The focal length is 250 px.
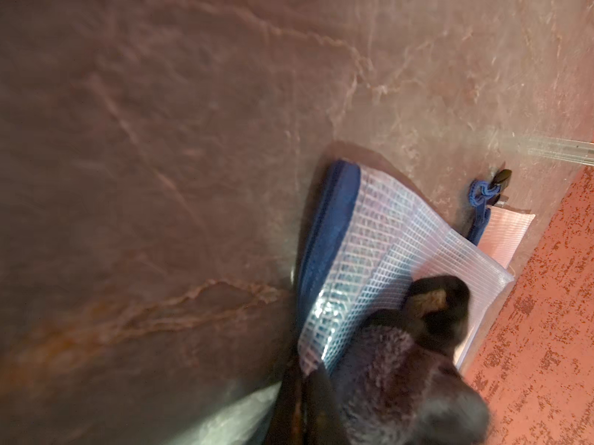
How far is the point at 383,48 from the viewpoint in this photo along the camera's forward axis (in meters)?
0.067

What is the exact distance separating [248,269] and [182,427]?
4.8cm

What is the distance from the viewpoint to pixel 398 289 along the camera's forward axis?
0.401 feet

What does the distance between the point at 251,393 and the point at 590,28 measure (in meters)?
0.324

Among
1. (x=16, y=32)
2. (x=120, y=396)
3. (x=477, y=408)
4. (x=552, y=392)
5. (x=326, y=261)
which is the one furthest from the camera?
(x=552, y=392)

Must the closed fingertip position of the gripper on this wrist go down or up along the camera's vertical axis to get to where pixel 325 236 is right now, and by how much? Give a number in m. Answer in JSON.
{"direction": "up", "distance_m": 0.046}

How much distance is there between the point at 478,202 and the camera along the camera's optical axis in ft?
0.525

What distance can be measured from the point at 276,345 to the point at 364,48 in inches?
3.46

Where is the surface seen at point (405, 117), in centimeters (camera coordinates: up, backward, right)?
(3.4, -8.3, 3.7)

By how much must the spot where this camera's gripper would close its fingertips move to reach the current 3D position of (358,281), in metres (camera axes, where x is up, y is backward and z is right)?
(0.028, 0.000, 0.020)

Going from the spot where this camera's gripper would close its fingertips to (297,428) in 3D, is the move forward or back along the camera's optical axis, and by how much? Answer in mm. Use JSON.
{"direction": "back", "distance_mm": 33}

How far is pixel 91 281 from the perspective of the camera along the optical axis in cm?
4.6

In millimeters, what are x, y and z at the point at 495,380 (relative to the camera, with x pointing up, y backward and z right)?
(-340, -558, 456)

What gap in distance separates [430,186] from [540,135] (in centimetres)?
18.1

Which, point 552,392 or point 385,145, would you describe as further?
point 552,392

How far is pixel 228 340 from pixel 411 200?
0.266ft

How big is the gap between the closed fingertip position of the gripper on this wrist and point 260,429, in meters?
0.032

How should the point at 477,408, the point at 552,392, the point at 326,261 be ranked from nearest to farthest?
the point at 326,261 < the point at 477,408 < the point at 552,392

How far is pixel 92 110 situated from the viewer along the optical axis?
0.038 m

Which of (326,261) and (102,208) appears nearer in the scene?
(102,208)

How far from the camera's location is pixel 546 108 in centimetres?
18.7

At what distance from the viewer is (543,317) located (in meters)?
0.523

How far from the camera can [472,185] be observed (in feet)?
0.477

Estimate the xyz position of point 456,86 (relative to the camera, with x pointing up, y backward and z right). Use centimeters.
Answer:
(5.1, -9.6, 6.3)

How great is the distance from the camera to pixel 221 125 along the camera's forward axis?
0.049 metres

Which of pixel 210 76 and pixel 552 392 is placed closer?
pixel 210 76

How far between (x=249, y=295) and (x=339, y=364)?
0.067 metres
